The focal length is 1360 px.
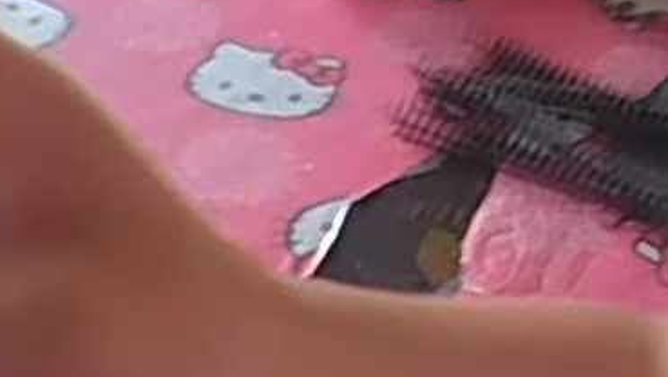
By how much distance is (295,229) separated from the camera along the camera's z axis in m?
0.662

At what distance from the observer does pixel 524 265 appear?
2.116ft

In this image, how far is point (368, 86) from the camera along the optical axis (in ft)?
2.507

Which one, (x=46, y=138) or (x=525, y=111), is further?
(x=525, y=111)

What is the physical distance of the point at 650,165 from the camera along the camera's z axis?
0.704m

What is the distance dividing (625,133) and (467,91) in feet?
0.303

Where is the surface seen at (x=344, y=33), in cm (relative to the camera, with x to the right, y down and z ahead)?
(0.7, -9.0, 80.0)

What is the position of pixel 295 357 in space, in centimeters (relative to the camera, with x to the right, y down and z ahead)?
(-0.8, 3.4, 26.9)

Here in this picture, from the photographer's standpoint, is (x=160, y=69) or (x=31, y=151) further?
(x=160, y=69)

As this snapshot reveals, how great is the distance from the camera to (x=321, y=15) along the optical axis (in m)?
0.814

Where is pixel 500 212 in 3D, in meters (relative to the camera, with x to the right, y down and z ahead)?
(0.083, 0.012, 0.674)

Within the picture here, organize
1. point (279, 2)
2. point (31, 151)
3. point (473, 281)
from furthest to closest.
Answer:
point (279, 2), point (473, 281), point (31, 151)

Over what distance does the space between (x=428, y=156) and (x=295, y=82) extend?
97mm

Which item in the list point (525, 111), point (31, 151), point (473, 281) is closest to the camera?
point (31, 151)

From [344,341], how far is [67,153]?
80 mm

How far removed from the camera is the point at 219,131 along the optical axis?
0.730 meters

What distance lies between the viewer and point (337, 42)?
2.597ft

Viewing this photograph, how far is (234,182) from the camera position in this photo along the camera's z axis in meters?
0.701

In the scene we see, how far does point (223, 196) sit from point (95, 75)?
128mm

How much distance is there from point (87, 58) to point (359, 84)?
15.3 cm

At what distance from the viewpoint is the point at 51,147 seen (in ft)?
0.752

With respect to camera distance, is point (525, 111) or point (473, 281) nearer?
point (473, 281)

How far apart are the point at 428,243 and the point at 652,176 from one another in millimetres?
128
